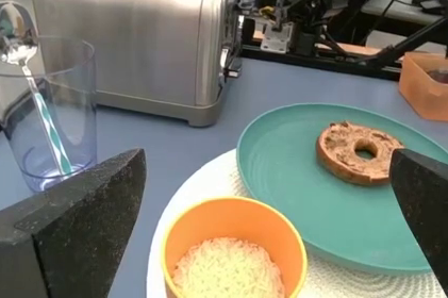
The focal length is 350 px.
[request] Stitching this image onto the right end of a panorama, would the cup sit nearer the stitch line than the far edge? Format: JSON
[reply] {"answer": "yes"}
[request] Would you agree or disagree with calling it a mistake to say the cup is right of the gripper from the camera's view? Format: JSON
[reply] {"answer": "agree"}
